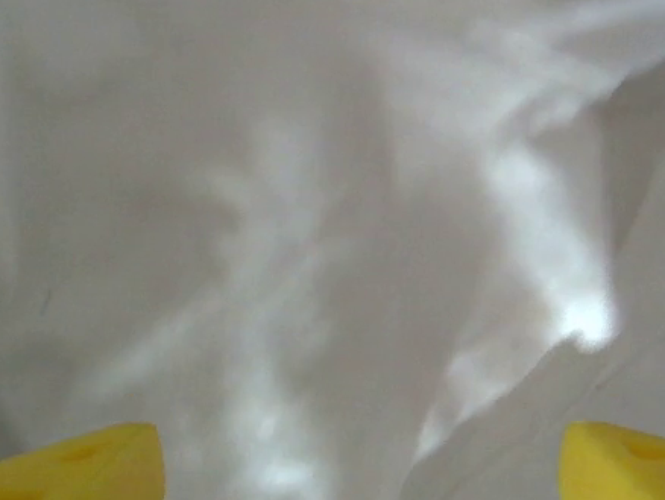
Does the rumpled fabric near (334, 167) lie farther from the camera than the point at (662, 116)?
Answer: no
